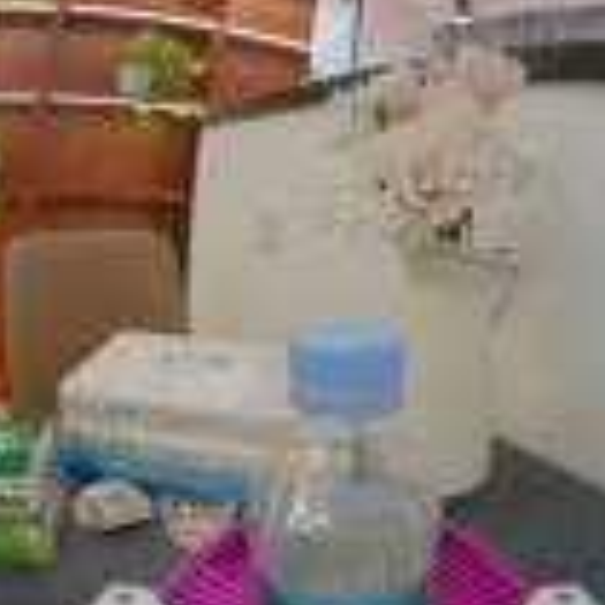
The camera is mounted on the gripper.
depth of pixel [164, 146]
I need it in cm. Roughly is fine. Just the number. 229
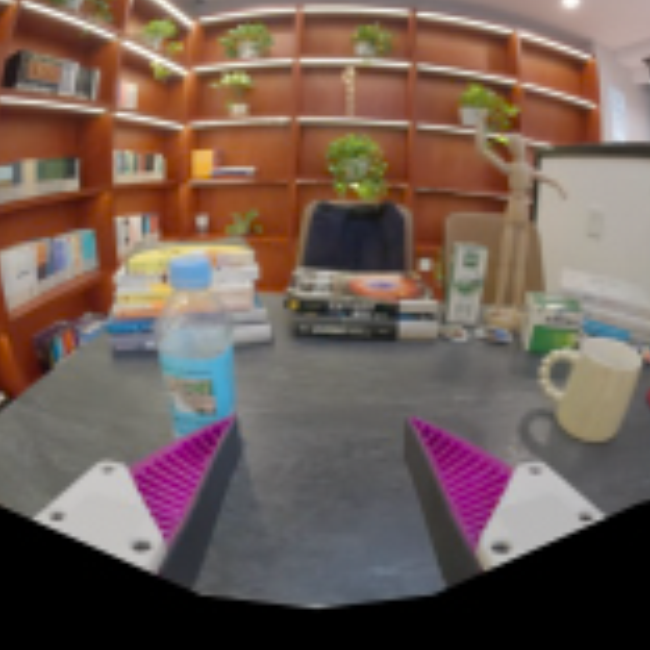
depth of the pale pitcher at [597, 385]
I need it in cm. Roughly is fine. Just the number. 26
